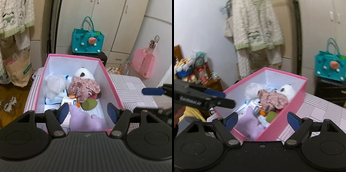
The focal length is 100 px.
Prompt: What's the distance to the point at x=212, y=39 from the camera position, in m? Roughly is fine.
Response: 1.12 metres

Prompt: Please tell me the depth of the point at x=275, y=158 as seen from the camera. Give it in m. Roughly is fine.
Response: 0.04 metres

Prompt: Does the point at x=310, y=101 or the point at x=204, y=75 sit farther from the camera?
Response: The point at x=204, y=75

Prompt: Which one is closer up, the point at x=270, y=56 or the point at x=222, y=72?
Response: The point at x=270, y=56

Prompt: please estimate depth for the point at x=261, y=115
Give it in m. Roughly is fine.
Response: 0.35 metres

